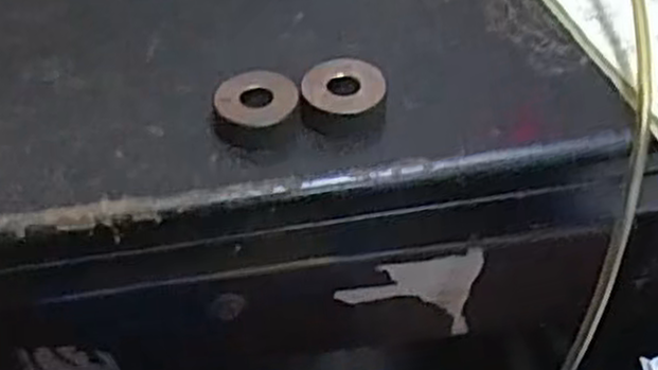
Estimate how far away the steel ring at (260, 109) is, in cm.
38.9
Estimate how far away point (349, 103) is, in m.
0.386
